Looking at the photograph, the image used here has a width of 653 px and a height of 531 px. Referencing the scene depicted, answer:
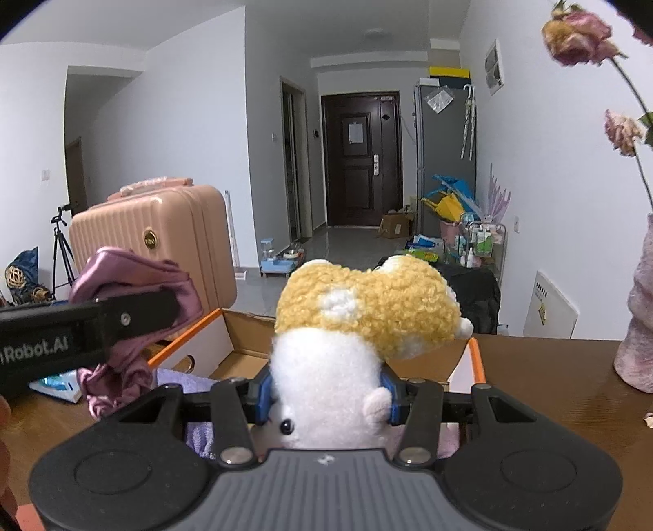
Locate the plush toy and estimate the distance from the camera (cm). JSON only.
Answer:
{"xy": [359, 323], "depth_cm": 12.8}

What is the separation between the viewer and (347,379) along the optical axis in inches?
4.23

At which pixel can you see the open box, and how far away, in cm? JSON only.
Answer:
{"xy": [240, 360], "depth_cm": 40.9}

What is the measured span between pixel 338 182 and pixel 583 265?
13.576ft

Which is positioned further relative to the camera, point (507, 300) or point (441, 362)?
point (507, 300)

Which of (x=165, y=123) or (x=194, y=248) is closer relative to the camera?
(x=194, y=248)

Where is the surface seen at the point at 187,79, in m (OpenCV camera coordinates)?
(-1.369, -2.108, 2.183)

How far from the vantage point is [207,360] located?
37.5 cm

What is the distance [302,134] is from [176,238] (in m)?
3.754

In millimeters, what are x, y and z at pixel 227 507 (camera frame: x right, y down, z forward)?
(-17, 36, 40)

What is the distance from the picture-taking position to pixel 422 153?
8.091 feet

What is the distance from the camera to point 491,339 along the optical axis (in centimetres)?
42.1

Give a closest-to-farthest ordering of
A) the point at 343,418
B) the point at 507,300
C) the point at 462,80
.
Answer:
the point at 343,418, the point at 507,300, the point at 462,80

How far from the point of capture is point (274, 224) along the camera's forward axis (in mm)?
3101

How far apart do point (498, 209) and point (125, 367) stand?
84.67 inches

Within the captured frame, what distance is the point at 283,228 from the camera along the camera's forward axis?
3348 mm

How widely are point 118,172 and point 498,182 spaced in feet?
12.709

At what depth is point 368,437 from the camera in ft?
0.315

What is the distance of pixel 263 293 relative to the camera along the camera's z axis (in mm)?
2594
